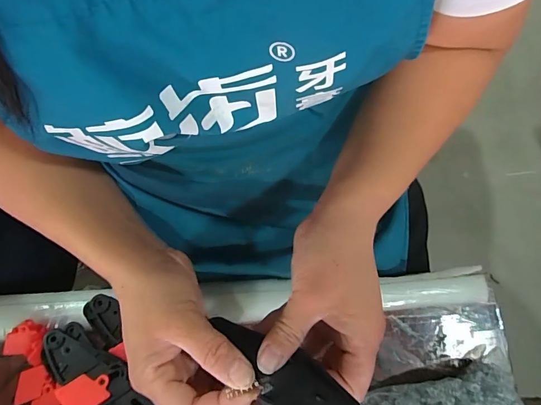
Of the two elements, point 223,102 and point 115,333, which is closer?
point 223,102

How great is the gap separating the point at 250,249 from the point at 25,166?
231mm

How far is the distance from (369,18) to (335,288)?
154 millimetres

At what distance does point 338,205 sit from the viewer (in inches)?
10.14

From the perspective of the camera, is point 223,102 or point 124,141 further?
point 223,102

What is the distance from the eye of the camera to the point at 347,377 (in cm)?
23.8

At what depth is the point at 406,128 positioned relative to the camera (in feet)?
0.934

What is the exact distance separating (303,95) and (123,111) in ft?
0.344

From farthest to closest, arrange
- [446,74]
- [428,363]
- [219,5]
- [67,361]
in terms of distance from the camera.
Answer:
1. [428,363]
2. [67,361]
3. [446,74]
4. [219,5]

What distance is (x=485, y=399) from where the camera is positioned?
36.0cm

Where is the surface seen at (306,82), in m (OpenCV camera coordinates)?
(0.021, -0.069, 0.214)

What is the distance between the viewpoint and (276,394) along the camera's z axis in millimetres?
228

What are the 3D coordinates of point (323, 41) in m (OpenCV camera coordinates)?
(0.027, -0.083, 0.189)

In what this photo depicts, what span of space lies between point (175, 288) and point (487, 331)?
1.129 ft

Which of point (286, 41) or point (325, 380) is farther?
point (325, 380)

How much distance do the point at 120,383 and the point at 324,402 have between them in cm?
20.9

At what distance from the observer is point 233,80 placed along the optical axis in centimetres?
20.5

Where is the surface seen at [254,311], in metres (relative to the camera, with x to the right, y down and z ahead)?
(-0.018, 0.115, 0.410)

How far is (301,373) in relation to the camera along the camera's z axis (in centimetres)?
23.5

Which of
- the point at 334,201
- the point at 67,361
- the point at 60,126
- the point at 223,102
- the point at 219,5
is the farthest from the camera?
the point at 67,361

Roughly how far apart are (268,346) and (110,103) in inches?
6.80

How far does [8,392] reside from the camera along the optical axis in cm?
40.3

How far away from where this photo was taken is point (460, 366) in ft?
1.346
